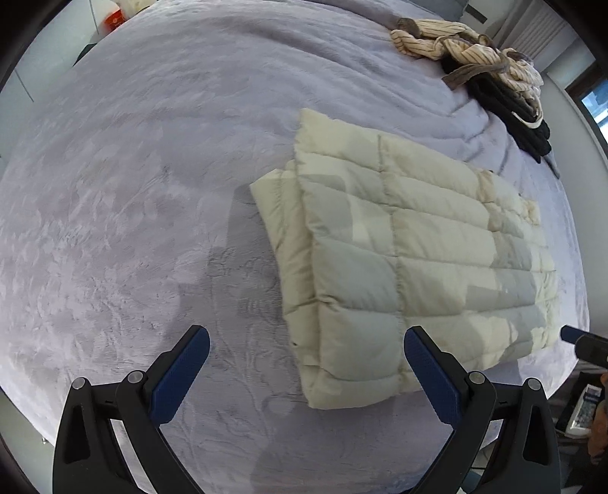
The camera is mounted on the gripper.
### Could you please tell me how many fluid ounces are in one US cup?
8 US fluid ounces

### Which one is closer up, the spot at (407, 248) or the spot at (200, 145)? Reply in plain English.
Between the spot at (407, 248) and the spot at (200, 145), the one that comes first in depth is the spot at (407, 248).

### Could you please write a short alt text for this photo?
A robot gripper reaches toward a folded cream quilted item on a lavender bed cover.

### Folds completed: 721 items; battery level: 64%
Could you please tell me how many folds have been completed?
721 items

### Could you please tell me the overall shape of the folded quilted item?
Roughly rectangular

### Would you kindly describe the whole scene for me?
A folded, cream-coloured quilted item lies on a soft lavender cover spread over what looks like a bed. A bundle of striped and dark fabric sits near the far edge, and part of a window is visible at the upper right. Black gripper fingers with blue pads come in from the bottom, and part of another gripper shows at the right edge.

